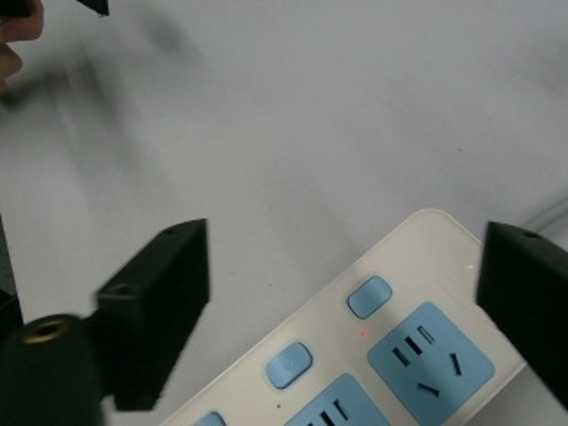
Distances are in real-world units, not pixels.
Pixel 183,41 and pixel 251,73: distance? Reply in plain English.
The distance is about 7.8 centimetres.
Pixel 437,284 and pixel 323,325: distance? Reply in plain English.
The distance is about 4.9 centimetres.
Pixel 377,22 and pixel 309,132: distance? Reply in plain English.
The distance is about 10.1 centimetres.
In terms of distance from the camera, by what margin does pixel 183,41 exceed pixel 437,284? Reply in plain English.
Pixel 183,41 is farther by 16.2 centimetres.
